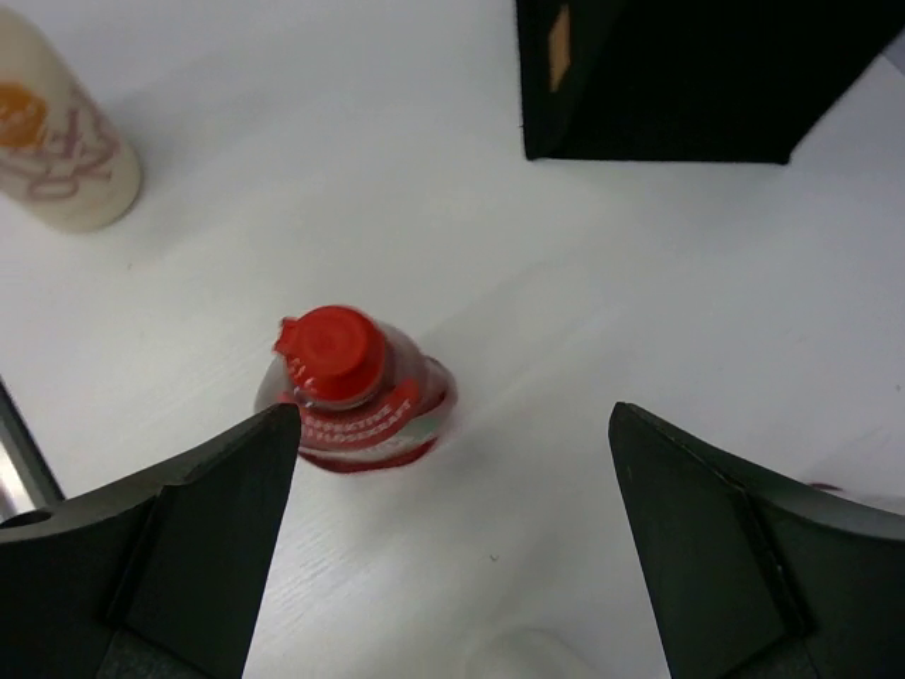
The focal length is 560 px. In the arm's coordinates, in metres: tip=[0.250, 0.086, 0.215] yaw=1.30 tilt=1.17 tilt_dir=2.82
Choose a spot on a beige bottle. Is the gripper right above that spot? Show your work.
Beige bottle: pixel (58, 142)
Spot straight below the gripper: (419, 472)
Gap right in the image ≈ -0.200 m
Gap up in the image ≈ 0.169 m
Image right, in the arm's axes = (cos(yaw), sin(yaw)) = (cos(1.30), sin(1.30)) = (0.267, 0.964)
Image up, in the arm's axes = (-sin(yaw), cos(yaw)) = (-0.964, 0.267)
Move = gap right × image right + gap up × image up = -0.200 × (0.267, 0.964) + 0.169 × (-0.964, 0.267) = (-0.216, -0.148) m
Goal = tip + move = (0.250, 0.086) + (-0.216, -0.148) = (0.034, -0.062) m
Distance to move = √((-0.216)² + (-0.148)²) = 0.262 m
Lined up (within 0.02 m)? 0.262 ≥ 0.02, so no
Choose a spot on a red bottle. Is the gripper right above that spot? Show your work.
Red bottle: pixel (352, 389)
Spot straight below the gripper: (419, 472)
Gap right in the image ≈ -0.028 m
Gap up in the image ≈ 0.010 m
Image right, in the arm's axes = (cos(yaw), sin(yaw)) = (cos(1.30), sin(1.30)) = (0.267, 0.964)
Image up, in the arm's axes = (-sin(yaw), cos(yaw)) = (-0.964, 0.267)
Move = gap right × image right + gap up × image up = -0.028 × (0.267, 0.964) + 0.010 × (-0.964, 0.267) = (-0.017, -0.024) m
Goal = tip + move = (0.250, 0.086) + (-0.017, -0.024) = (0.233, 0.062) m
Distance to move = √((-0.017)² + (-0.024)²) = 0.029 m
Lined up (within 0.02 m)? 0.029 ≥ 0.02, so no
